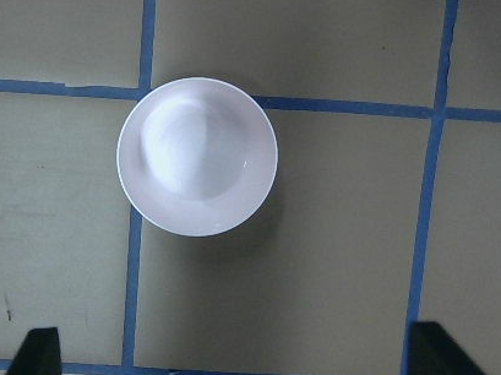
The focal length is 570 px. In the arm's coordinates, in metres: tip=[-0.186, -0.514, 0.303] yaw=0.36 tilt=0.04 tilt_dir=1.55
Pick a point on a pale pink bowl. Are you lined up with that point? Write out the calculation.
Pale pink bowl: pixel (197, 156)
Spot straight below the gripper: (198, 175)
Offset right in the picture ≈ 0.000 m
Offset up in the picture ≈ 0.016 m
Picture right, in the arm's axes = (cos(yaw), sin(yaw)) = (cos(0.36), sin(0.36)) = (0.936, 0.352)
Picture up, in the arm's axes = (-sin(yaw), cos(yaw)) = (-0.352, 0.936)
Move = offset right × picture right + offset up × picture up = 0.000 × (0.936, 0.352) + 0.016 × (-0.352, 0.936) = (-0.006, 0.015) m
Goal = tip + move = (-0.186, -0.514) + (-0.006, 0.015) = (-0.192, -0.499) m
Distance to move = √((-0.006)² + 0.015²) = 0.016 m
Lined up (within 0.02 m)? 0.016 < 0.02, so yes
